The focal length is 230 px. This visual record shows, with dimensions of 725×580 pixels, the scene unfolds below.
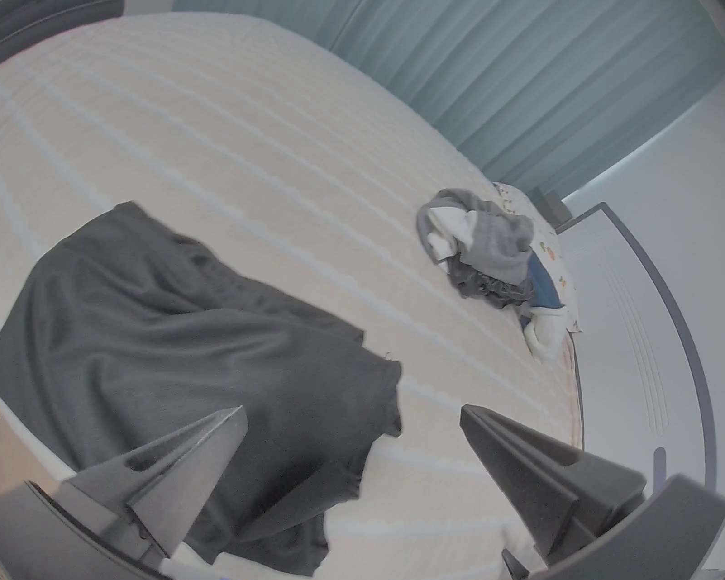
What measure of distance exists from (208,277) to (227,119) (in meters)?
0.28

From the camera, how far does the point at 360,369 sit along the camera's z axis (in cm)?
20.5

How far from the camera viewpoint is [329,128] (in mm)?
409

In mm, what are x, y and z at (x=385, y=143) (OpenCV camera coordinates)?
(60, -358, 524)

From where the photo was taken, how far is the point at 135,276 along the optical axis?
11.8 cm

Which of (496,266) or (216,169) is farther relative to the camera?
(496,266)

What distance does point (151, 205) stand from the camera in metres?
0.17

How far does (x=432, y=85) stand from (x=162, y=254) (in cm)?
157.7

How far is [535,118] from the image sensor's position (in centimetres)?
98.9

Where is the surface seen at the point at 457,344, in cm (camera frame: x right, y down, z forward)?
(14.2, 8.0, 33.2)

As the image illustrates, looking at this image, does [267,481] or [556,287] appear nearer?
[267,481]

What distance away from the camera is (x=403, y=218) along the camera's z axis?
39.4 centimetres

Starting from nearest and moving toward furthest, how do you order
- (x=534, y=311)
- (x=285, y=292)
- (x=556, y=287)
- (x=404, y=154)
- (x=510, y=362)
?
(x=285, y=292) → (x=510, y=362) → (x=534, y=311) → (x=404, y=154) → (x=556, y=287)

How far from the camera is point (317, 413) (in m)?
0.17

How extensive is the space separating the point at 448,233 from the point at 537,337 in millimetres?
347

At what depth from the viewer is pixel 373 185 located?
1.281 ft

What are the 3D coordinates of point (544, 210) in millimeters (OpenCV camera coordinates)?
(1130, -499, 1216)

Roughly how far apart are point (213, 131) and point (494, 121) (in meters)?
1.50

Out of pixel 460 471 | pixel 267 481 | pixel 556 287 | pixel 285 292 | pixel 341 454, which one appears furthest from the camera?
pixel 556 287

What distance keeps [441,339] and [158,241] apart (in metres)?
0.33

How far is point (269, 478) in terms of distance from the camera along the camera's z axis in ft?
0.43

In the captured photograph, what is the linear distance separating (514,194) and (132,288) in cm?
132.5

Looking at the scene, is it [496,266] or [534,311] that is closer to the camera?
[496,266]
